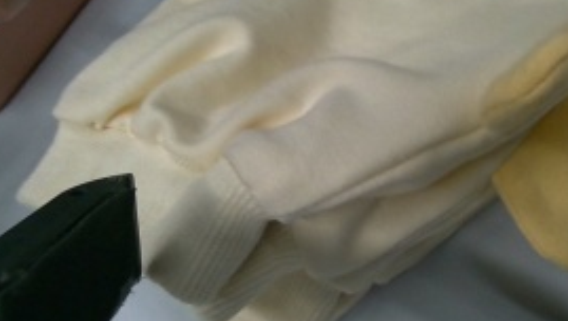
Q: depth check: the spot at pixel (72, 134) vs the spot at pixel (353, 265), which is farther
Tell me briefly.
A: Looks like the spot at pixel (72, 134).
Q: Tell me the distance from the viewpoint to the spot at pixel (184, 39). Answer in a sentence.
A: It's roughly 5.2 inches from the lens.
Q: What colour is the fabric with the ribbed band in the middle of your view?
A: It is a pale cream colour.
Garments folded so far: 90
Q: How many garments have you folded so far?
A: 90 garments
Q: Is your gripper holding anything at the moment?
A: Nothing that I can see
Q: distance from camera to the folded cloth at pixel (376, 112)? Answer in a sentence.
A: The camera is 3.7 inches from the folded cloth at pixel (376, 112).
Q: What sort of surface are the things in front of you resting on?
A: They are resting on a plain, pale greyish-white surface.
Q: What is the direct line distance between the spot at pixel (336, 70) and the folded cloth at pixel (376, 112)? Tell me briefly.
A: approx 0.7 inches
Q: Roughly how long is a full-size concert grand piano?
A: About 2.7 metres
